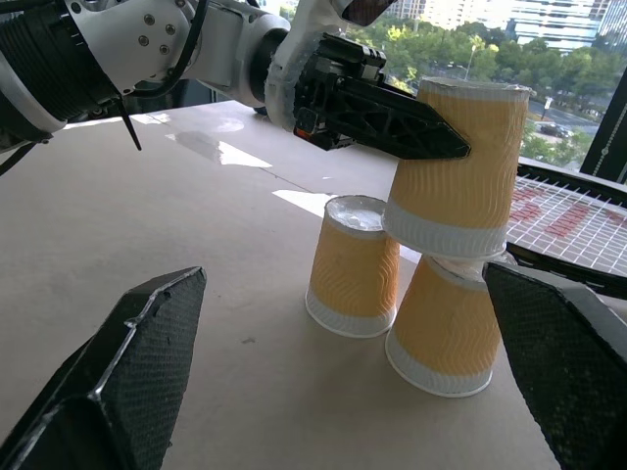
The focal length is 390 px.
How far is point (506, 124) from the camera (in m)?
0.184
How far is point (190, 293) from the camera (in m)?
0.088
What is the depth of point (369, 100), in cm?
20.0
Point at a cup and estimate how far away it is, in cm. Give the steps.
Location: (351, 293)
Endpoints: (348, 336), (358, 196)
Size in pixels = √((358 − 348)² + (336 − 196)²) = 140 px
True size ≈ 10.2 cm
Distance from the camera = focal length × true size / size in pixels = 390 × 10.2 / 140 = 28.4 cm
